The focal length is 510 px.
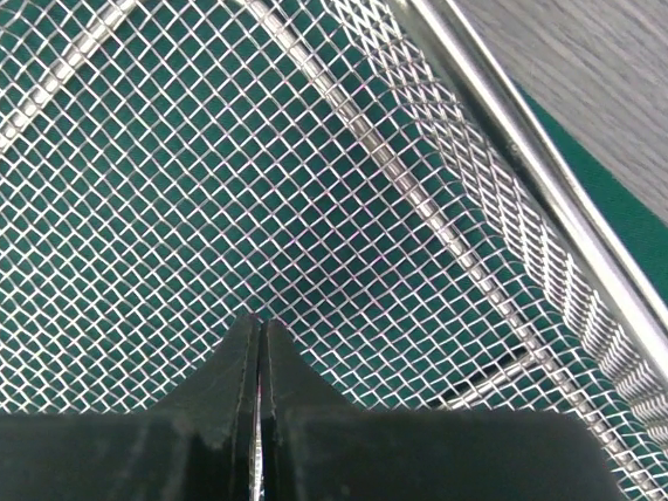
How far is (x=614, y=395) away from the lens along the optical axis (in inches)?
6.74

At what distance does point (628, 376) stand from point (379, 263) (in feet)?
0.230

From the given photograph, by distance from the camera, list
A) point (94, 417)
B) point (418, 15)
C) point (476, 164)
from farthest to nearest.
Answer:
point (476, 164) → point (418, 15) → point (94, 417)

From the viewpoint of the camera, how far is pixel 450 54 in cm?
7.6

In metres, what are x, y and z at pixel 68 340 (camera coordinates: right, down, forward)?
(-0.090, 0.030, 0.160)

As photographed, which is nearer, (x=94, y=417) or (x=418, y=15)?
(x=94, y=417)

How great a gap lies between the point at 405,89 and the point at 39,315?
0.438 feet

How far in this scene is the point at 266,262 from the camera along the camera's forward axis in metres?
0.153

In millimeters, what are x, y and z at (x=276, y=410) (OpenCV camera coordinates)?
(-9, 25, 78)

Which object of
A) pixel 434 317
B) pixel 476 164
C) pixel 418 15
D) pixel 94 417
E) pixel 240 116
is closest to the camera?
pixel 94 417

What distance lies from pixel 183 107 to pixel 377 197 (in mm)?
60

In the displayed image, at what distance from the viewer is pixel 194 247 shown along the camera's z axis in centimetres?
15.1

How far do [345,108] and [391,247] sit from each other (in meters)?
0.042

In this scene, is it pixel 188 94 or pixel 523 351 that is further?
pixel 523 351

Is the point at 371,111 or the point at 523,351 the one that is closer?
the point at 371,111

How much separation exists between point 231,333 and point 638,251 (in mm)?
120

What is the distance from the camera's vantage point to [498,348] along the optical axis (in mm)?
166

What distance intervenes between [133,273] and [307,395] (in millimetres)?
90

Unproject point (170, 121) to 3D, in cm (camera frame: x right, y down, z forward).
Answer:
(-4.6, -3.6, 13.9)

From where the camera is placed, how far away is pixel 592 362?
0.167 metres

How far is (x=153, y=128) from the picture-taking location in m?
0.139

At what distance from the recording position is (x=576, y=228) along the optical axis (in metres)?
0.085

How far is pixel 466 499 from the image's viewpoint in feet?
0.104
